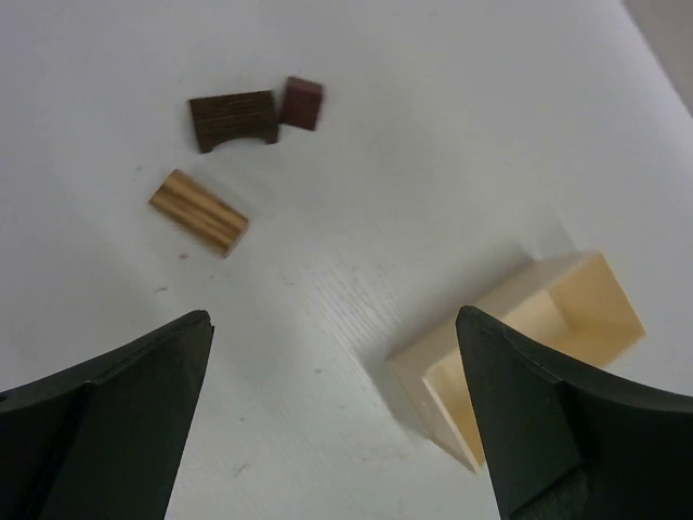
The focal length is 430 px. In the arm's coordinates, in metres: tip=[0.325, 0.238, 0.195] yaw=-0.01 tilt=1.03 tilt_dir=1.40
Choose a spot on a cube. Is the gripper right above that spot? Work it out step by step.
Cube: at (302, 102)
Going straight down, the gripper lands at: (281, 320)
Offset right in the image ≈ 0.012 m
Offset up in the image ≈ 0.162 m
Image right, in the arm's axes = (cos(yaw), sin(yaw)) = (cos(-0.01), sin(-0.01)) = (1.000, -0.010)
Image up, in the arm's axes = (-sin(yaw), cos(yaw)) = (0.010, 1.000)
Move = offset right · image right + offset up · image up = 0.012 · (1.000, -0.010) + 0.162 · (0.010, 1.000) = (0.014, 0.162) m
Goal = tip + move = (0.325, 0.238) + (0.014, 0.162) = (0.339, 0.400) m
Distance to move = √(0.014² + 0.162²) = 0.163 m
Lined up (within 0.02 m)? 0.163 ≥ 0.02, so no
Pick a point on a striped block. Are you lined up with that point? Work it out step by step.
Striped block: at (199, 211)
Going straight down, the gripper lands at: (281, 320)
Offset right in the image ≈ -0.058 m
Offset up in the image ≈ 0.072 m
Image right, in the arm's axes = (cos(yaw), sin(yaw)) = (cos(-0.01), sin(-0.01)) = (1.000, -0.010)
Image up, in the arm's axes = (-sin(yaw), cos(yaw)) = (0.010, 1.000)
Move = offset right · image right + offset up · image up = -0.058 · (1.000, -0.010) + 0.072 · (0.010, 1.000) = (-0.057, 0.073) m
Goal = tip + move = (0.325, 0.238) + (-0.057, 0.073) = (0.268, 0.311) m
Distance to move = √((-0.057)² + 0.073²) = 0.093 m
Lined up (within 0.02 m)? 0.093 ≥ 0.02, so no
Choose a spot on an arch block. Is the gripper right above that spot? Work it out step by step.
Arch block: at (233, 119)
Going straight down, the gripper lands at: (281, 320)
Offset right in the image ≈ -0.037 m
Offset up in the image ≈ 0.137 m
Image right, in the arm's axes = (cos(yaw), sin(yaw)) = (cos(-0.01), sin(-0.01)) = (1.000, -0.010)
Image up, in the arm's axes = (-sin(yaw), cos(yaw)) = (0.010, 1.000)
Move = offset right · image right + offset up · image up = -0.037 · (1.000, -0.010) + 0.137 · (0.010, 1.000) = (-0.036, 0.137) m
Goal = tip + move = (0.325, 0.238) + (-0.036, 0.137) = (0.289, 0.375) m
Distance to move = √((-0.036)² + 0.137²) = 0.142 m
Lined up (within 0.02 m)? 0.142 ≥ 0.02, so no
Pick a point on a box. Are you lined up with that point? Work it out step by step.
Box: at (595, 314)
Going straight down, the gripper lands at: (281, 320)
Offset right in the image ≈ 0.243 m
Offset up in the image ≈ 0.000 m
Image right, in the arm's axes = (cos(yaw), sin(yaw)) = (cos(-0.01), sin(-0.01)) = (1.000, -0.010)
Image up, in the arm's axes = (-sin(yaw), cos(yaw)) = (0.010, 1.000)
Move = offset right · image right + offset up · image up = 0.243 · (1.000, -0.010) + 0.000 · (0.010, 1.000) = (0.243, -0.002) m
Goal = tip + move = (0.325, 0.238) + (0.243, -0.002) = (0.568, 0.236) m
Distance to move = √(0.243² + (-0.002)²) = 0.243 m
Lined up (within 0.02 m)? 0.243 ≥ 0.02, so no
